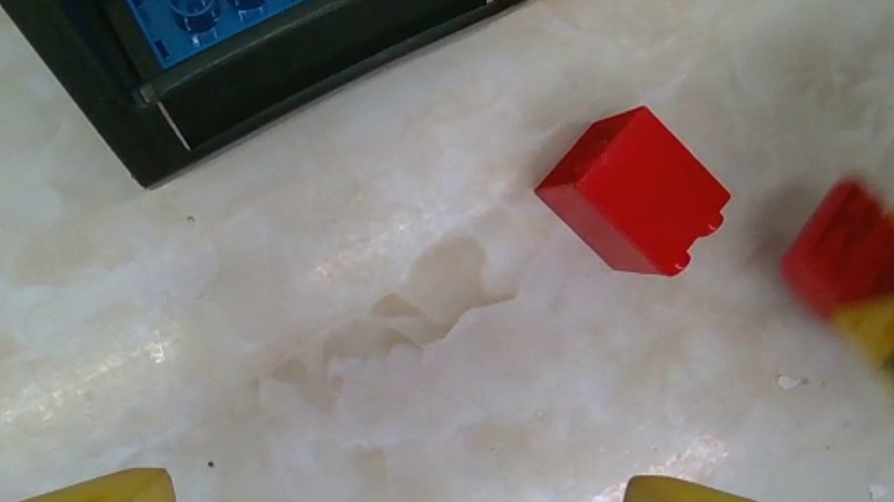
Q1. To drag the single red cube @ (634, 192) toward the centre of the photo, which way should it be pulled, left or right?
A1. left

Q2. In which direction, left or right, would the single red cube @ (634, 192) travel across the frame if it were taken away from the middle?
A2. right

